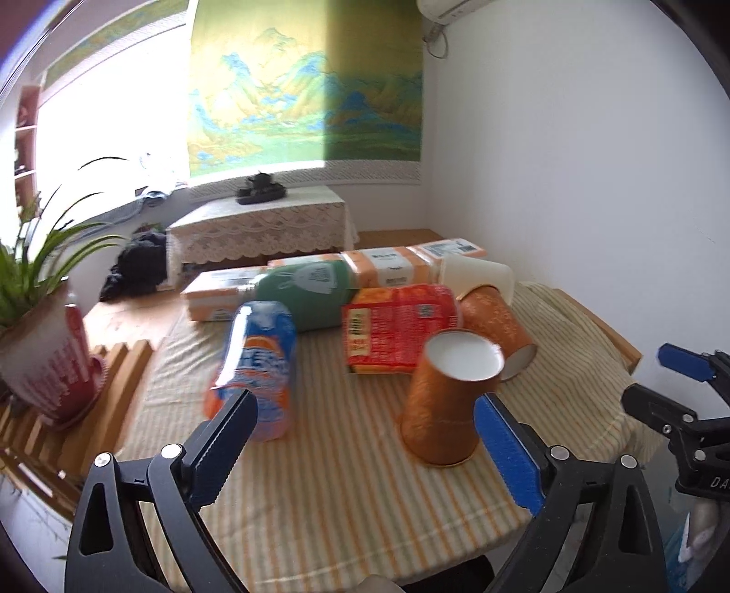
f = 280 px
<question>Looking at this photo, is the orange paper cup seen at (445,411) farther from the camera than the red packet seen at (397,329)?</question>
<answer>no</answer>
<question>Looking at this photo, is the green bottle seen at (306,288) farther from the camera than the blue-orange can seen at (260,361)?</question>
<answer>yes</answer>
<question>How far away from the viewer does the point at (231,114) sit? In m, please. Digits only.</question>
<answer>1.179</answer>
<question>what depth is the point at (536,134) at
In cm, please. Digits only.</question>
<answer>79.3</answer>
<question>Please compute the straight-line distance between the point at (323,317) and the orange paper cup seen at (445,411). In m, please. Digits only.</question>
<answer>0.177</answer>
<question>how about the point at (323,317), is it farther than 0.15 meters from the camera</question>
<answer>yes</answer>
